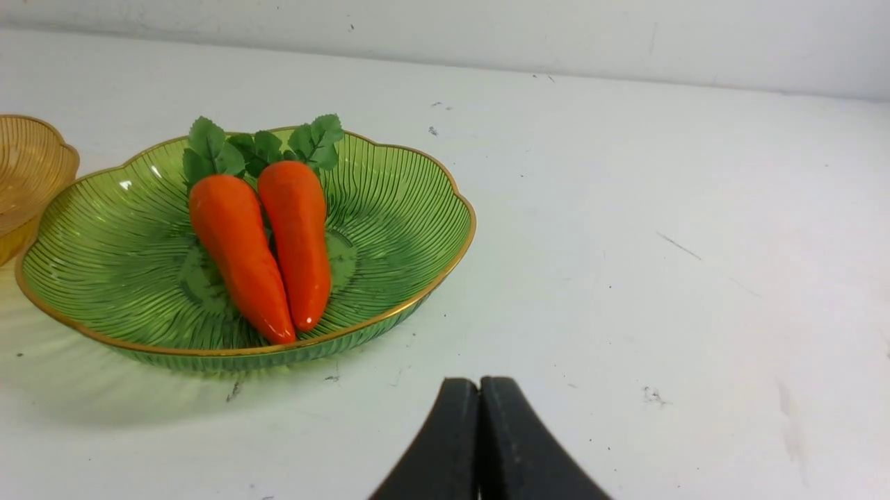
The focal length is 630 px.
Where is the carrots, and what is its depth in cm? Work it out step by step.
Position in the image: (240, 244)
Edge pixels: (217, 269), (272, 253)
Span in the image = √((272 - 217)² + (269 - 253)²) = 57 px
Real span ≈ 3.2 cm
Depth = focal length · real span / span in the image = 630 · 3.2 / 57 = 35.4 cm
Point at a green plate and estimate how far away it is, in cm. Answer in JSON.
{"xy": [403, 202], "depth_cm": 44.0}
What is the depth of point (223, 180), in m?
0.395
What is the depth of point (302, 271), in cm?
35.1
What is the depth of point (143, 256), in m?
0.388
